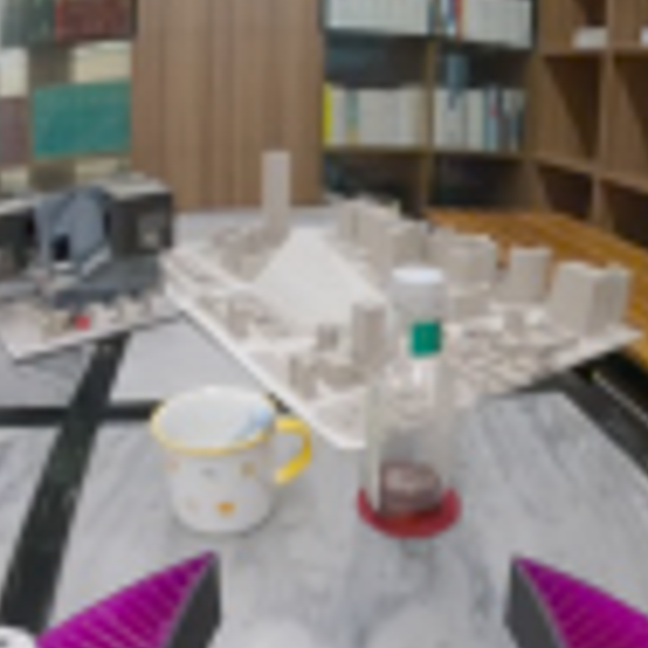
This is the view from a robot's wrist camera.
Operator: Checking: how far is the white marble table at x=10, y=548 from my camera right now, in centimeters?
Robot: 43.2 cm.
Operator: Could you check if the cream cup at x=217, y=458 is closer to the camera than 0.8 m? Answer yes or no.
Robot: yes
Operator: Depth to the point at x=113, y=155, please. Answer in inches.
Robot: I'd estimate 90.1 in.
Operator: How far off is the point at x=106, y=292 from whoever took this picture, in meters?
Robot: The camera is 0.902 m from the point at x=106, y=292.
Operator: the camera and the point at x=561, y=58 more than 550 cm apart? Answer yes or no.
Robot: no
